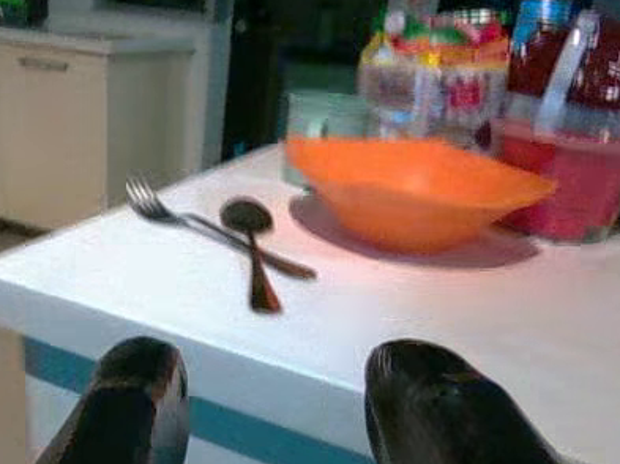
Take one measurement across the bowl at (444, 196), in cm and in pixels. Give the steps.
True span ≈ 15.2 cm
Edges: (317, 195), (542, 197)
Span in pixels = √((542 − 317)² + (197 − 195)²) = 225 px
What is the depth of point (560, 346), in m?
0.36
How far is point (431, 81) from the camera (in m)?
0.62
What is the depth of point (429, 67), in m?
0.63
